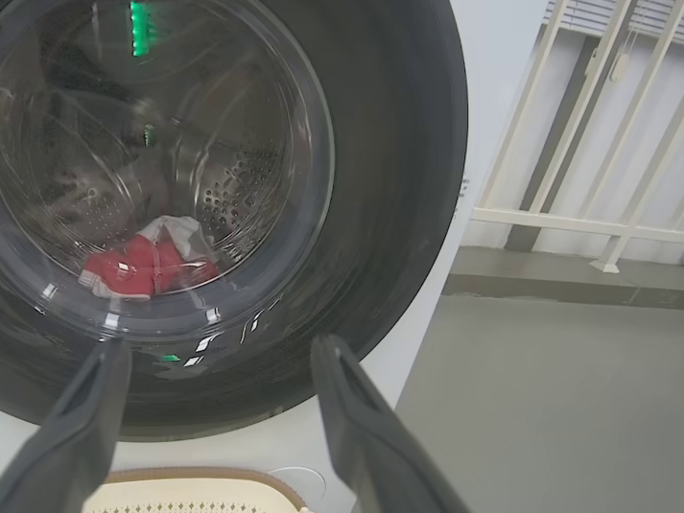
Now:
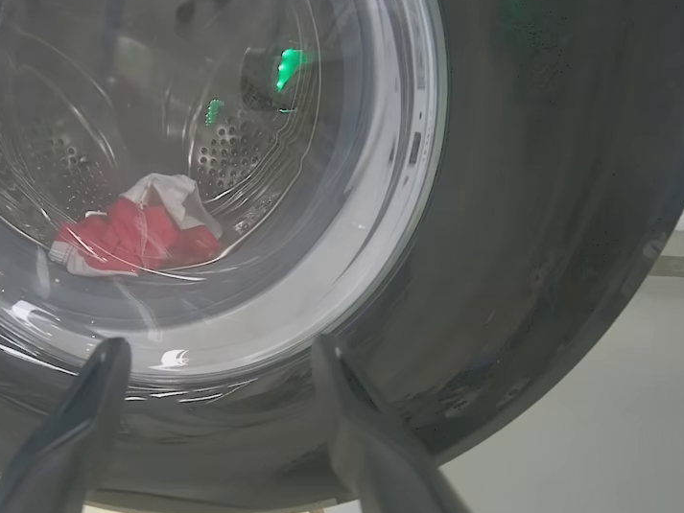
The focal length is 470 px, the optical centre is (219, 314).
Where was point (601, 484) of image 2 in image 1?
[576, 499]
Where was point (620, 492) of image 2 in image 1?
[593, 507]
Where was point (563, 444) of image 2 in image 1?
[542, 462]
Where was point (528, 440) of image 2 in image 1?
[508, 458]
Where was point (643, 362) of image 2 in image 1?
[626, 389]
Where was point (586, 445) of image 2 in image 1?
[564, 463]
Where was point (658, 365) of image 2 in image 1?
[641, 392]
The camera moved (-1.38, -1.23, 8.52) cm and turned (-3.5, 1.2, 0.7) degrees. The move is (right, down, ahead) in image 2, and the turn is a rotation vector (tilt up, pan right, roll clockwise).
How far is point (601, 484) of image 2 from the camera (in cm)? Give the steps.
Same point in image 1: (576, 499)
Lens distortion: too large to triangulate
Depth: about 73.5 cm
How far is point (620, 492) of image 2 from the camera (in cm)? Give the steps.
Same point in image 1: (593, 507)
Lens distortion: too large to triangulate
Depth: about 72.6 cm
